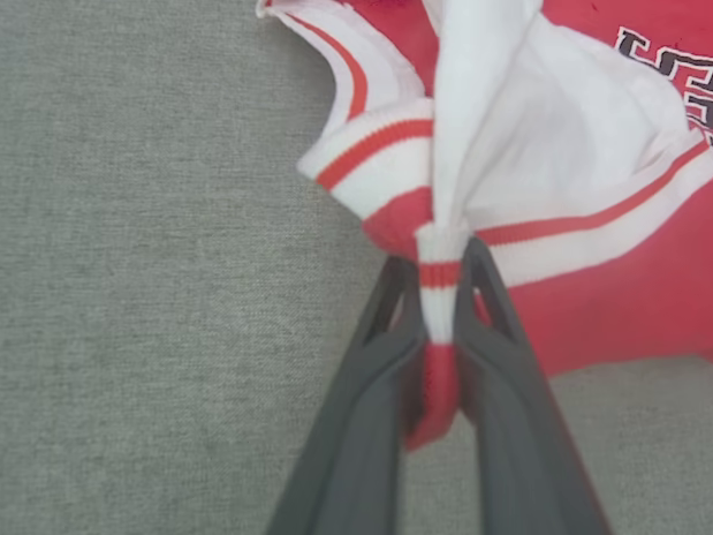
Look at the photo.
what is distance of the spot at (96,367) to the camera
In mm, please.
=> 198 mm
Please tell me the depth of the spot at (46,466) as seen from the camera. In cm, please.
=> 19.0 cm
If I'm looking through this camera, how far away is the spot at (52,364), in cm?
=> 19.8 cm
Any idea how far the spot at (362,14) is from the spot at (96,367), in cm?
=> 16.1 cm
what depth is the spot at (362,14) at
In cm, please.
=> 23.0 cm
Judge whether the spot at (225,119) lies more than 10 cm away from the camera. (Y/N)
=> Y
